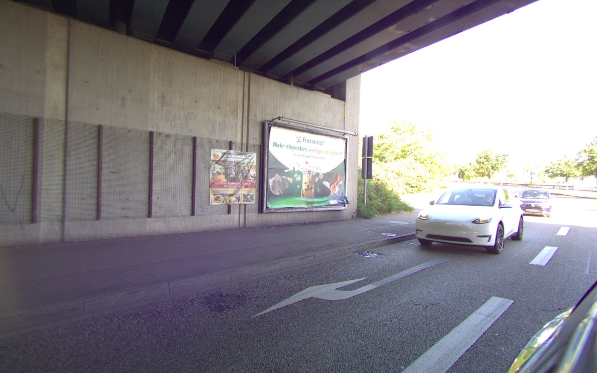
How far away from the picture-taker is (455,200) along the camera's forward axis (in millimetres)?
9824

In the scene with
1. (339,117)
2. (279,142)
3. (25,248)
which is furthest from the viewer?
(339,117)

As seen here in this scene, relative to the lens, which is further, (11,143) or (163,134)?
(163,134)

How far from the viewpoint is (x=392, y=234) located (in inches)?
351

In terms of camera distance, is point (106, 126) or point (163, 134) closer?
point (106, 126)

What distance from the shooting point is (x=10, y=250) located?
18.0ft

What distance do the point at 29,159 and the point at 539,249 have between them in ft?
37.8

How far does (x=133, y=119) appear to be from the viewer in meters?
7.16

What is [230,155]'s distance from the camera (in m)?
8.72

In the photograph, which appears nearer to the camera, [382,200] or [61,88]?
[61,88]

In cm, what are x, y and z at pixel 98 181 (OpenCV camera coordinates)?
(-427, -3, 671)

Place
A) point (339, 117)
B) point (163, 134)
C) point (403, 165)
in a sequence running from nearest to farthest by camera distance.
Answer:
point (163, 134)
point (339, 117)
point (403, 165)

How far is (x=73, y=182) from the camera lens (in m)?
6.42

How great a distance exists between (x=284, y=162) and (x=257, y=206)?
5.37 feet

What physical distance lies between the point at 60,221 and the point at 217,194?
3486 mm

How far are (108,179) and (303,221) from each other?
234 inches

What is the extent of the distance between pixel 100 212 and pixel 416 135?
59815 millimetres

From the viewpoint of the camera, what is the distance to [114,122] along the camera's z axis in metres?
6.90

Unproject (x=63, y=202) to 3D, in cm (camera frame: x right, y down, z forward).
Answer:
(-474, 38, 634)

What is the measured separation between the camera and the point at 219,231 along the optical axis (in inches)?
325

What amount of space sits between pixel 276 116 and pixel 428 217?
5.14 m

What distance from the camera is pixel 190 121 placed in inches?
316

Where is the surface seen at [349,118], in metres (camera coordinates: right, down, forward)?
(2.18, -2.44, 12.11)
